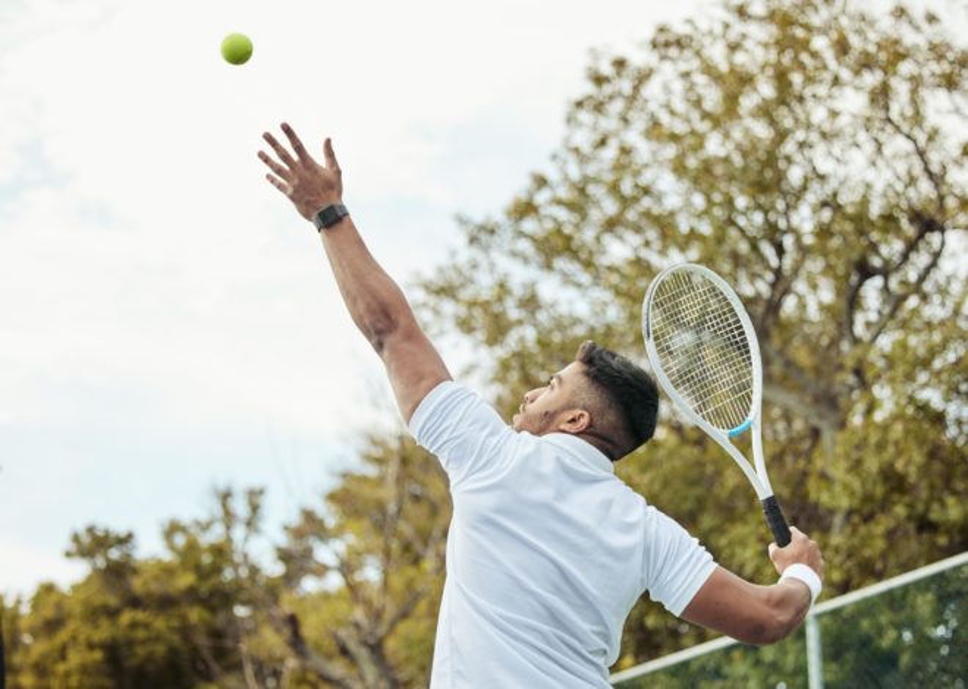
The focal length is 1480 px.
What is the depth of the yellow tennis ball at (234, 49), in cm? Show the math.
Edge pixels: (220, 49), (254, 49)
Actual span ≈ 11.5 cm
Span in the image = 254 − 220 = 34 px
Distance = focal length × actual span / span in the image = 1480 × 11.5 / 34 = 500.6 cm
